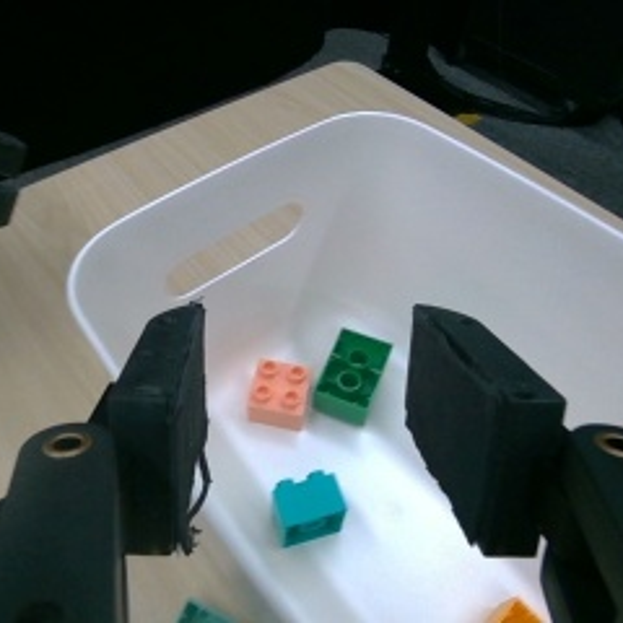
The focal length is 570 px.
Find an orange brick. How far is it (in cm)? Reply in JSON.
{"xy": [281, 380], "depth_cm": 31.7}
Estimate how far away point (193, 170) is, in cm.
48.0
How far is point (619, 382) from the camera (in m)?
0.242
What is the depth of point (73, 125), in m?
0.911
